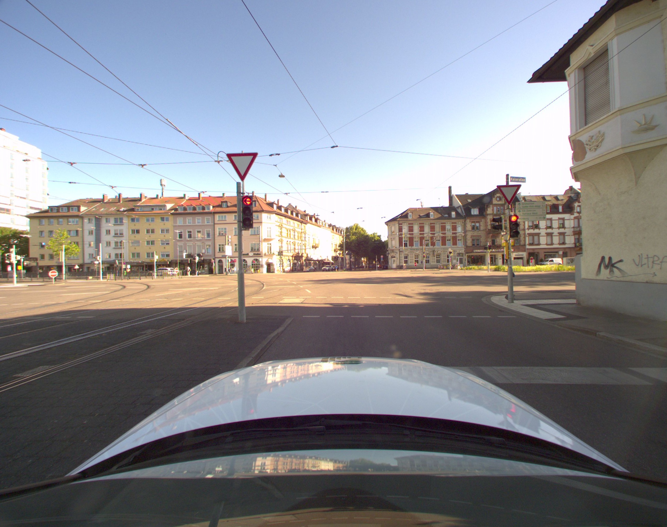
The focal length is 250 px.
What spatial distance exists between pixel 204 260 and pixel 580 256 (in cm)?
6227

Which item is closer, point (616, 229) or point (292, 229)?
point (616, 229)

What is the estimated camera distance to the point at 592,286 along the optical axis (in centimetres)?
722

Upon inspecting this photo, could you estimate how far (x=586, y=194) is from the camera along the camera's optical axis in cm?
740

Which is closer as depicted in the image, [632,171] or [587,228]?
[632,171]

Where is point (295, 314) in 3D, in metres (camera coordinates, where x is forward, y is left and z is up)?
(7.32, 1.27, -1.51)

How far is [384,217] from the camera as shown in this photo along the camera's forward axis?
74.1ft

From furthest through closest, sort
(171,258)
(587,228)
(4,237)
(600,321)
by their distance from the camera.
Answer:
(4,237)
(171,258)
(587,228)
(600,321)

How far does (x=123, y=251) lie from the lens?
58480mm

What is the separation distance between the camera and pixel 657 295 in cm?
573

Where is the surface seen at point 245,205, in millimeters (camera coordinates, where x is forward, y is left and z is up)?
(6337, 2356, 1412)

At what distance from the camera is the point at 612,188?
6648 millimetres

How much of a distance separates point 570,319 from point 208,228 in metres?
64.1

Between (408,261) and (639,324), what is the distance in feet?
175

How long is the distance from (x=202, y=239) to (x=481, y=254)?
64.4 metres

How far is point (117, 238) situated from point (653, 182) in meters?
79.2

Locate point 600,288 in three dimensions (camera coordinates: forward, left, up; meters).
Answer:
(6.99, -7.34, -0.72)

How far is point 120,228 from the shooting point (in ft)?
192

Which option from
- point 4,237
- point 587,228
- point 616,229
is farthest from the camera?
point 4,237

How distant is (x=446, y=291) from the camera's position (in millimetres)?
12435

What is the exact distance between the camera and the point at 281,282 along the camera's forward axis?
1989cm

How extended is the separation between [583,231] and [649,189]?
5.93ft

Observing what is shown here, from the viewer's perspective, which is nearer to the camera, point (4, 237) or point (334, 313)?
point (334, 313)
